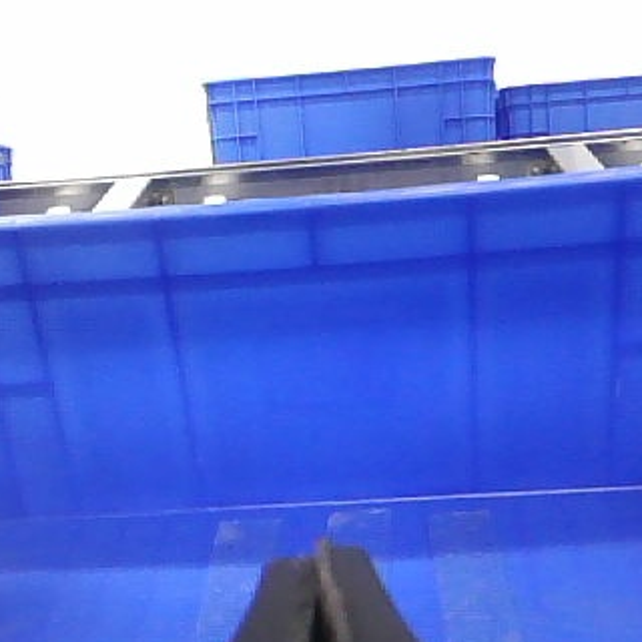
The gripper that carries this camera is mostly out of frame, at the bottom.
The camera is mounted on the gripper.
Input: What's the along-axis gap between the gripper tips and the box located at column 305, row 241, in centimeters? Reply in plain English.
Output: Depth-wise, along the approach, the box located at column 305, row 241 lies in front of the fingers by 33.3 cm.
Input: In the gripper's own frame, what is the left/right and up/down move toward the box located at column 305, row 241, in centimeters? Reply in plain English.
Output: To line the gripper up with the box located at column 305, row 241 in its own frame, it should move 0.2 cm to the left and 3.5 cm down.
